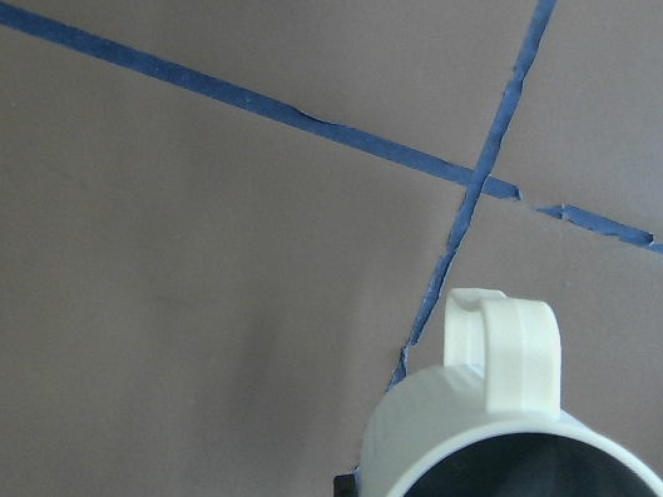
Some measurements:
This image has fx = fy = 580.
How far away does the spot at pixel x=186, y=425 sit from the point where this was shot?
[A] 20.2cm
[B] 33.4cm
B
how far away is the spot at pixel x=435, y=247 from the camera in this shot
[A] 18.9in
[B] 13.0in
B
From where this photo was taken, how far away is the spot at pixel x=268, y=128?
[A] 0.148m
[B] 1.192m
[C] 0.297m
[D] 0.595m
C
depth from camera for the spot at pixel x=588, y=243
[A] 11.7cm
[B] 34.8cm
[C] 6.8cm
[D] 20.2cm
B
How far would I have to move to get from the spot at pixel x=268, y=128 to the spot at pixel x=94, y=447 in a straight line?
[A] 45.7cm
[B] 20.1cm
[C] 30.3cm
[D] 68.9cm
B
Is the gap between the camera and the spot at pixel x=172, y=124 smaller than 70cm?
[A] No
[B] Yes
B
